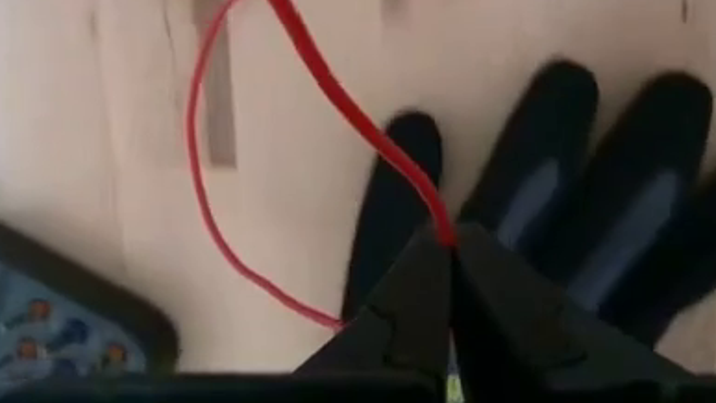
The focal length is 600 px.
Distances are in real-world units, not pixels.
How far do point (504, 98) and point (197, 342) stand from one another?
123 mm

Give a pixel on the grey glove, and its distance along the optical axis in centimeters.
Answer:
[626, 187], 13.2 centimeters

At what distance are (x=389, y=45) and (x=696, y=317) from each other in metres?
0.108

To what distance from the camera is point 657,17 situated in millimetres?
139

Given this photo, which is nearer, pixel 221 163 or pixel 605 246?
pixel 605 246

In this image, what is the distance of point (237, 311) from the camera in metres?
0.192

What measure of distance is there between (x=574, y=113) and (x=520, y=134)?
13 mm

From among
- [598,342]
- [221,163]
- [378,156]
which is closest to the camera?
[598,342]

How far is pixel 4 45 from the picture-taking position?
0.641 ft

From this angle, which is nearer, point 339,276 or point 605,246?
point 605,246

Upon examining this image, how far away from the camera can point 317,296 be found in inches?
7.18

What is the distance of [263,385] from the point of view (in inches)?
1.41

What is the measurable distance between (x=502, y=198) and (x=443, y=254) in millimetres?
55

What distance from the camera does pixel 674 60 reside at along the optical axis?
0.140 meters

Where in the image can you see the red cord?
[426, 185]

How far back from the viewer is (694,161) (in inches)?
5.00

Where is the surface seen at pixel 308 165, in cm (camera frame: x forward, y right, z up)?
(17.4, -1.4, 1.1)

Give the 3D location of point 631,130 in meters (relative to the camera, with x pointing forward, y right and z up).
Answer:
(0.133, 0.063, 0.016)

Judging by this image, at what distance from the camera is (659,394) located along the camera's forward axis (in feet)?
0.124
